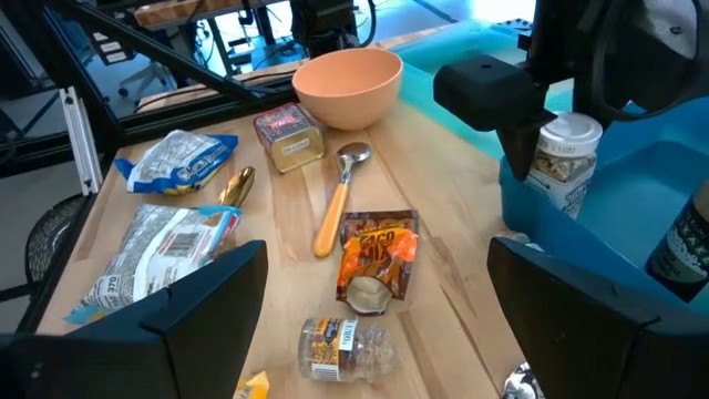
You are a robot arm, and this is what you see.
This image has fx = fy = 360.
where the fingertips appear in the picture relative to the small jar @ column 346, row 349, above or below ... Above
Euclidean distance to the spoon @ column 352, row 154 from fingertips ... 34.9 centimeters
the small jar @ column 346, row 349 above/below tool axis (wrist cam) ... Down 12.1 centimeters
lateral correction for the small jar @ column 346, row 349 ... Left
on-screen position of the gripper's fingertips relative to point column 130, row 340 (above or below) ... Above
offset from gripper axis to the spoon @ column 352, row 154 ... Left 1.2 centimeters, down 5.3 centimeters
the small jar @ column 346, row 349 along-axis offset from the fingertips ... 9.0 centimeters
